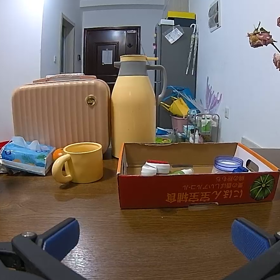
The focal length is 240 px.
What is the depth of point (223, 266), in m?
0.299
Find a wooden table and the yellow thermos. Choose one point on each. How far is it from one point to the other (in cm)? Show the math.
Wooden table: at (157, 242), depth ≈ 35.1 cm
Yellow thermos: at (134, 106), depth ≈ 67.4 cm
Offset in the image plane ≈ 28.8 cm
Depth offset = 67.4 − 35.1 = 32.3 cm
Total distance = √(offset in the image plane² + depth offset²) = √(28.8² + 32.3²) = 43.3 cm
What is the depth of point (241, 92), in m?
1.757
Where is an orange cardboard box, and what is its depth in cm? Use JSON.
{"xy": [199, 189], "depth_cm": 43.9}
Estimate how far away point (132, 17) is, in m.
4.225
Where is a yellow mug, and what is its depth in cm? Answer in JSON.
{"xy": [80, 162], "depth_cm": 52.9}
